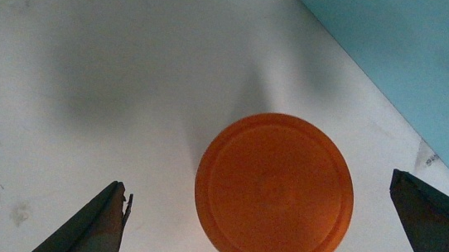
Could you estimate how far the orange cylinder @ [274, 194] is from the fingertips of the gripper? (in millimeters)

Around 13mm.

